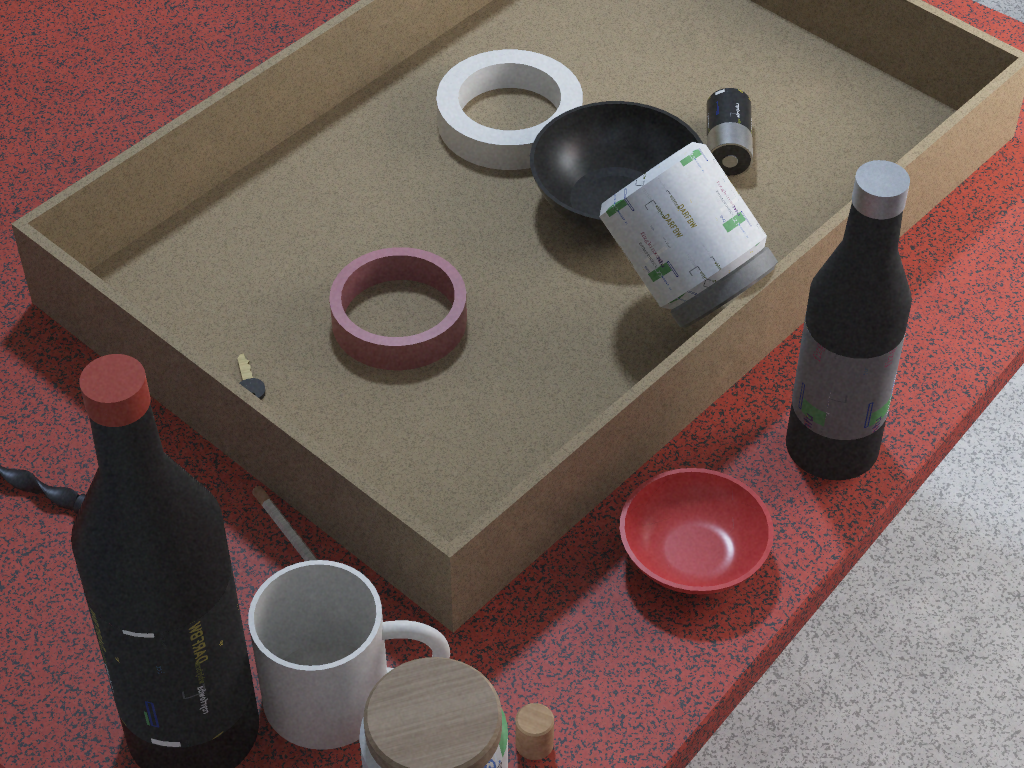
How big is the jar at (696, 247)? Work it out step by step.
Physical size ≈ 9.6 cm
Endpoints: (646, 172), (731, 298)
Apparent size = sqrt((731 - 646)^2 + (298 - 172)^2) = 152 px
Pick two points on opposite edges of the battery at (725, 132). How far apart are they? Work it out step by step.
Physical size ≈ 3.1 cm
Endpoints: (707, 133), (751, 131)
Apparent size = sqrt((751 - 707)^2 + (133 - 131)^2) = 44 px
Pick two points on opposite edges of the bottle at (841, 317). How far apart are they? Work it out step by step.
Physical size ≈ 5.9 cm
Endpoints: (806, 311), (905, 328)
Apparent size = sqrt((905 - 806)^2 + (328 - 311)^2) = 100 px
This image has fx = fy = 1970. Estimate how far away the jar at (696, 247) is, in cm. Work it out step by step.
Depth = focal length * physical size / apparent size = 1970 * 9.6 / 152 = 124.4 cm
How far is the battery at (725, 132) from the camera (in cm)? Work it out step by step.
Depth = focal length * physical size / apparent size = 1970 * 3.1 / 44 = 138.8 cm
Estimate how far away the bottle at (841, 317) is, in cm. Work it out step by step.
Depth = focal length * physical size / apparent size = 1970 * 5.9 / 100 = 116.2 cm
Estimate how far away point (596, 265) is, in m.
1.372
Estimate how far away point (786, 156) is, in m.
1.446
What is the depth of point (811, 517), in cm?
123.0
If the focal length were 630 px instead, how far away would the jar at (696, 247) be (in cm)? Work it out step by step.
Depth = focal length * physical size / apparent size = 630 * 9.6 / 152 = 39.8 cm
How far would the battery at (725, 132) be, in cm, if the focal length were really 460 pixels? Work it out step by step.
Depth = focal length * physical size / apparent size = 460 * 3.1 / 44 = 32.4 cm
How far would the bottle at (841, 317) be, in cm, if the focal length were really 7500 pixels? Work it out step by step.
Depth = focal length * physical size / apparent size = 7500 * 5.9 / 100 = 442.5 cm
